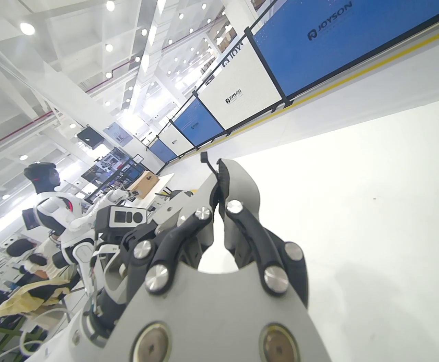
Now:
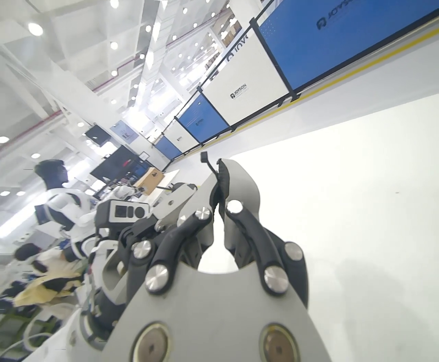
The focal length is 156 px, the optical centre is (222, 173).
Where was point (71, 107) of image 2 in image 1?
[63, 108]
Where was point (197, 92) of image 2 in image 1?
[193, 96]
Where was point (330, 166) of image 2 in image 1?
[320, 173]
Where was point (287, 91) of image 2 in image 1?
[280, 97]
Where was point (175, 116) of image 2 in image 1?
[170, 119]
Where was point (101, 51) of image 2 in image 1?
[95, 53]
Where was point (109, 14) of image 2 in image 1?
[105, 16]
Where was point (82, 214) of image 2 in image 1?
[74, 219]
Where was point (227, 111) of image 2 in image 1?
[222, 115]
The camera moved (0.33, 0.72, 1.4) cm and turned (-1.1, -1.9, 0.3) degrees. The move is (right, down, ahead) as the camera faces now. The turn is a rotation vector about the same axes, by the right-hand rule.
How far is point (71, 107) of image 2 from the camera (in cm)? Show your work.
In image 1: (63, 108)
Lens distortion: too large to triangulate
Estimated depth ≈ 426.6 cm
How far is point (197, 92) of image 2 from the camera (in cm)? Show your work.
In image 1: (193, 96)
Lens distortion: small
Without the rotation = (193, 96) rotated by (1.1, 1.9, -0.3) degrees = (198, 93)
Parallax in x = 198 - 197 = 1 px, too small to triangulate
Estimated depth ≈ 295.7 cm
